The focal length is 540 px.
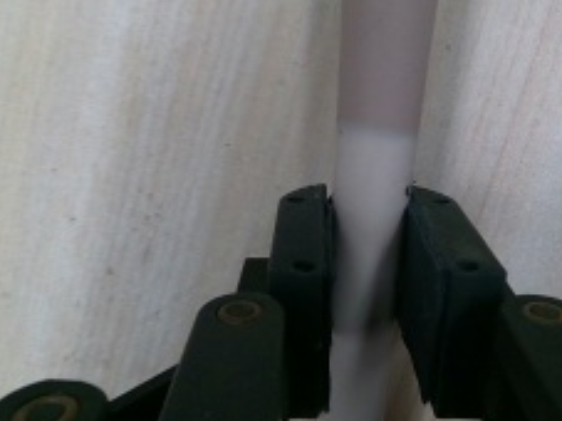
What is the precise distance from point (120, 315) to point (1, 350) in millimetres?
32

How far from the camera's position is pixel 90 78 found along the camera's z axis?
12.3cm

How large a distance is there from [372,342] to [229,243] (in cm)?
4.1

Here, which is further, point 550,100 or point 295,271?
point 550,100

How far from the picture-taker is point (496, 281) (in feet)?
0.244

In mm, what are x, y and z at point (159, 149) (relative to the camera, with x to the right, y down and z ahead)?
(-26, -13, 122)

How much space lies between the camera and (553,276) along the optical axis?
110mm

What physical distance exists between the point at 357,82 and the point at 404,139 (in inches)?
0.47

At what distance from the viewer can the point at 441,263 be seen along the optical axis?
3.03 inches

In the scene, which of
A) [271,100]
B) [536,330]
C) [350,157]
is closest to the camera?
[536,330]

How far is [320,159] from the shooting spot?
0.380ft

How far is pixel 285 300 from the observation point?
8.0 cm

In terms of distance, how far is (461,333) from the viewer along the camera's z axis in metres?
0.077

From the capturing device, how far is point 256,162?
11.8cm

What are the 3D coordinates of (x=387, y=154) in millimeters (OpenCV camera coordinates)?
(18, -9, 87)

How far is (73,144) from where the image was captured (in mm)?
125

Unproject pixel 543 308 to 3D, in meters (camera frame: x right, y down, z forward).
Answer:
(0.038, 0.014, 0.073)

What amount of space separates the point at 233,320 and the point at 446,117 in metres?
0.065

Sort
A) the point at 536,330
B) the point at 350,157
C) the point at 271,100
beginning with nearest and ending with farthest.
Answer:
the point at 536,330 < the point at 350,157 < the point at 271,100

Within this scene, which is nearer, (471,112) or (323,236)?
(323,236)

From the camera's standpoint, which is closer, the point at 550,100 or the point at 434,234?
the point at 434,234
